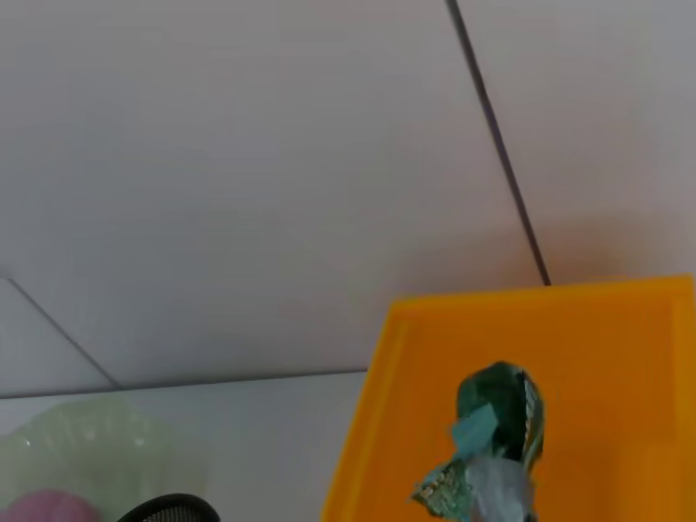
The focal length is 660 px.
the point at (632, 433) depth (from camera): 35.3 centimeters
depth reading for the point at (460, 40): 30.8 centimeters
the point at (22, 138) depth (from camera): 40.9 centimeters
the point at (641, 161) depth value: 33.4 centimeters
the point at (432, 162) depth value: 35.7 centimeters
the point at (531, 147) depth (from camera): 34.1 centimeters
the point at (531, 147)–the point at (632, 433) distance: 16.1 centimeters
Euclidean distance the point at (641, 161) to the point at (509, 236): 8.1 centimeters
